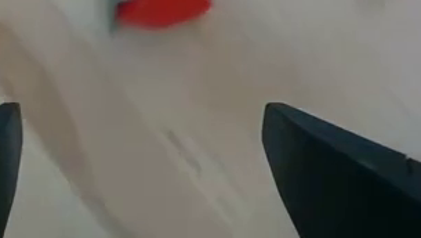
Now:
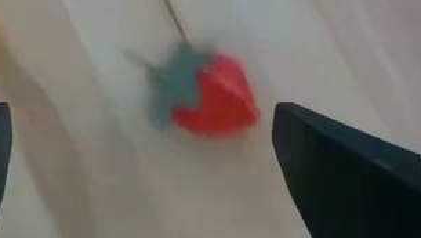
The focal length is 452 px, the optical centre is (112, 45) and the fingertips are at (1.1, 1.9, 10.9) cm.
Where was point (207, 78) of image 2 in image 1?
out of view
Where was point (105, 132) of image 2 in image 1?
[69, 47]
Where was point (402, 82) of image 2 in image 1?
out of view
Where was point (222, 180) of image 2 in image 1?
[190, 68]
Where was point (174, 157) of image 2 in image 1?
[139, 55]
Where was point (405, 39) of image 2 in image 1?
out of view
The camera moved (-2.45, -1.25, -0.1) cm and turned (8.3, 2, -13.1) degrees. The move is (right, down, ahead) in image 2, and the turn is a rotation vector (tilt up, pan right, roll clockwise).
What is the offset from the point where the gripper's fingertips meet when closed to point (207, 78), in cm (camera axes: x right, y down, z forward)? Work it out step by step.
Same point in image 1: out of view, so can't triangulate
Depth by eye ≈ 15.2 cm
Right of the camera = (x − centre x) × depth / focal length = (207 − 112) × 15.2 / 452 = 3.2 cm
Down from the camera = (y − centre y) × depth / focal length = (78 − 45) × 15.2 / 452 = 1.1 cm
From the fingertips = (right, down, depth) − fingertips = (3.2, 1.1, 15.2) − (1.1, 1.9, 10.9) = (2.1, -0.8, 4.3) cm
Between the fingers? no
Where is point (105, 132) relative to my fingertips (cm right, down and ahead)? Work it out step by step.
Same point in image 1: (69, 47)
Lens distortion: small
Corrected for the turn = (69, 47) rotated by (-8.3, -2, 13.1) degrees = (46, 101)
Parallax in x = 46 − 105 = -59 px
Pixels from centre = 46 − 112 = -66 px
Depth = (focal length × move right − pixels from centre × move ahead) / parallax = (452 × (-2.45) − (-66) × (-0.1)) / (-59) = (-1107.4 − 6.6) / (-59) = -1114 / (-59) = 18.9 cm
Right of the camera = (x − centre x) × depth / focal length = (105 − 112) × 18.9 / 452 = -0.3 cm
Down from the camera = (y − centre y) × depth / focal length = (132 − 45) × 18.9 / 452 = 3.6 cm
From the fingertips = (right, down, depth) − fingertips = (-0.3, 3.6, 18.9) − (1.1, 1.9, 10.9) = (-1.4, 1.7, 8.0) cm
Between the fingers? no
